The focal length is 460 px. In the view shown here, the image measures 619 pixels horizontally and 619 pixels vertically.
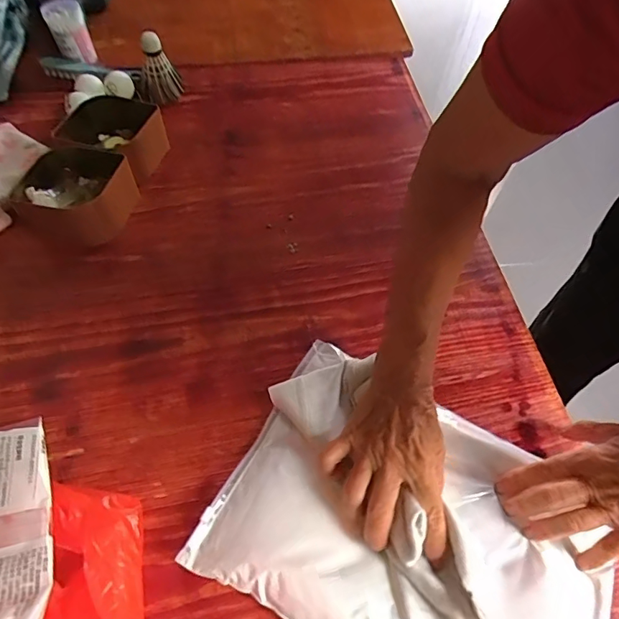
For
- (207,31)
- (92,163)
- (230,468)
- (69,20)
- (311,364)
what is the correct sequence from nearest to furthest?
(230,468), (311,364), (92,163), (69,20), (207,31)

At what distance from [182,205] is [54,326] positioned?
20.7 cm

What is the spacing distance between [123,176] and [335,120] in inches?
12.65

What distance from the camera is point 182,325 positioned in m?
0.493

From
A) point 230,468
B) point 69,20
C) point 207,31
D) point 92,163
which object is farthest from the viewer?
point 207,31

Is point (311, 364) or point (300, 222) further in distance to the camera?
point (300, 222)

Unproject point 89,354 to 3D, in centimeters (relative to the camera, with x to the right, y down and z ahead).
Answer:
(-22.5, 4.6, 47.3)

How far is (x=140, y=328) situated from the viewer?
0.490 meters

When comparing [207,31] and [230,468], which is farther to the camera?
[207,31]

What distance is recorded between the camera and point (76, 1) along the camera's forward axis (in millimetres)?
683

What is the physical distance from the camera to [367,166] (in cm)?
63.3

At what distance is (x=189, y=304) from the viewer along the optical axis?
1.670 feet

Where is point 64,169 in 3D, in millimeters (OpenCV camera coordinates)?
(-291, -167, 550)

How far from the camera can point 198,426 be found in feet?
1.430

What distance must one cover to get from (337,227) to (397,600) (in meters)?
0.394

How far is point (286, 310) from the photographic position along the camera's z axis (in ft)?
1.668

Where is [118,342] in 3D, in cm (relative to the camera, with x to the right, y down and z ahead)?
(-19.9, 3.5, 48.0)

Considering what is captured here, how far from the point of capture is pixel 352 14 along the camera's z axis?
84.7cm

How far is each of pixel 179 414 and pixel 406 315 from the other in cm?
23.3

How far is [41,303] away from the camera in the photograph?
50.5 centimetres

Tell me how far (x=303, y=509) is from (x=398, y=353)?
15.0cm

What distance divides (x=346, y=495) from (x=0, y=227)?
1.627ft

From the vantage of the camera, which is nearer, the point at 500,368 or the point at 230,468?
the point at 230,468
